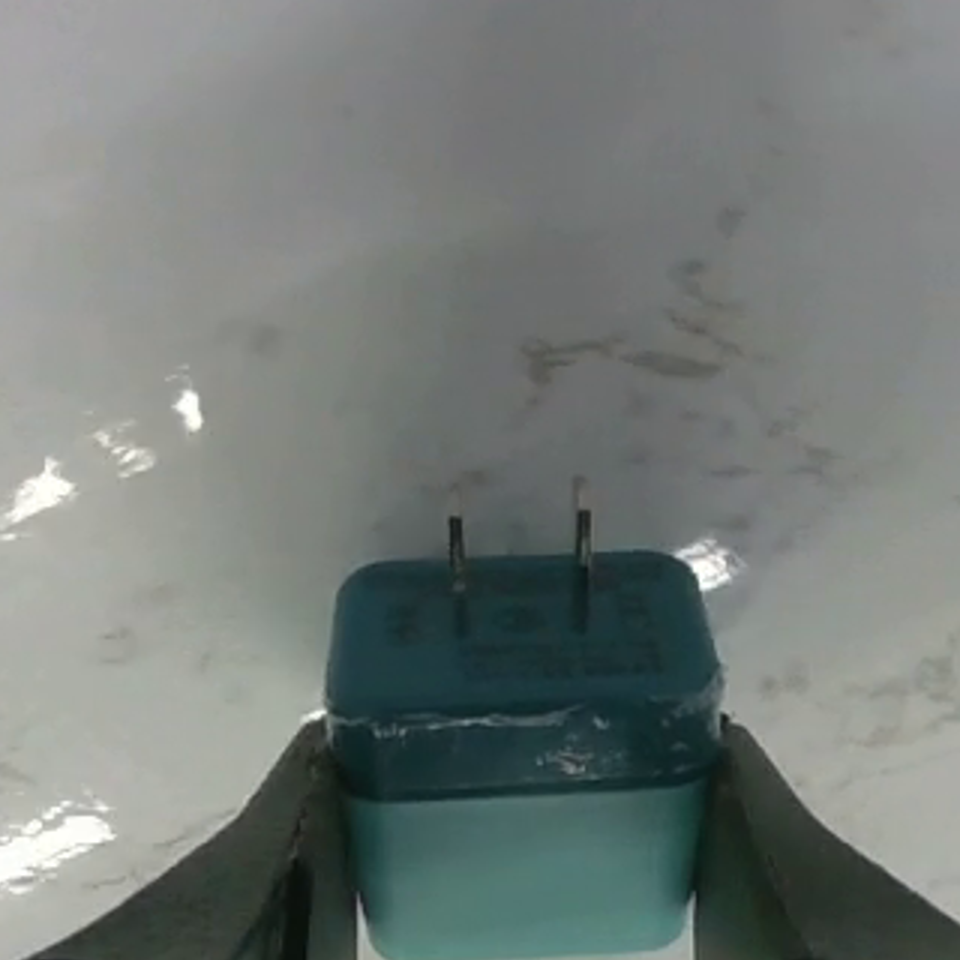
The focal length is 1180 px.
A grasp on the teal plug near (520, 706) requires a jaw opening of about forty-one millimetres.
